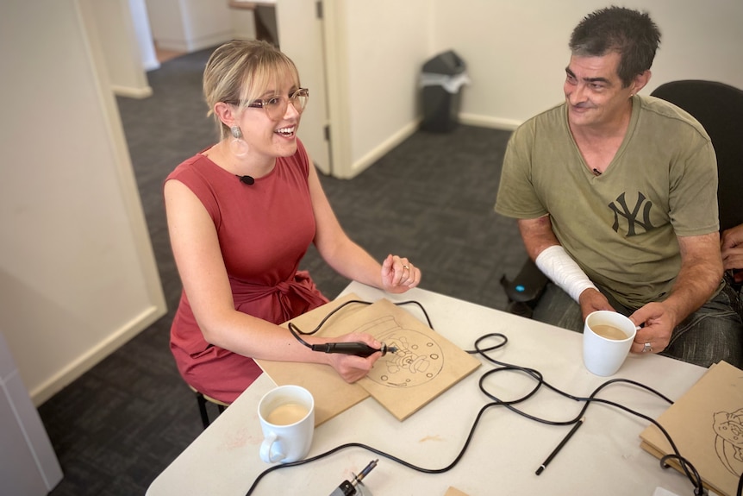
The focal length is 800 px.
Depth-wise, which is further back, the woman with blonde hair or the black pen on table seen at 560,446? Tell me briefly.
The more distant is the woman with blonde hair.

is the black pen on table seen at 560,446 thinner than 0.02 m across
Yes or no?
Yes

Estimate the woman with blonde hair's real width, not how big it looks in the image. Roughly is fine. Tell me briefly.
I'd estimate 0.5 m.

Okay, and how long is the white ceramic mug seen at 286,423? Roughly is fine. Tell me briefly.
Somewhere around 0.1 m.

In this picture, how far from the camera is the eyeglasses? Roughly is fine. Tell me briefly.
The depth is 1.4 m.

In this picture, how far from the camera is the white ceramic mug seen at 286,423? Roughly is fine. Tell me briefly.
Roughly 1.2 m.

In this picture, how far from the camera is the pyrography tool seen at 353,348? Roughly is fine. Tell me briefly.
Around 1.3 m.

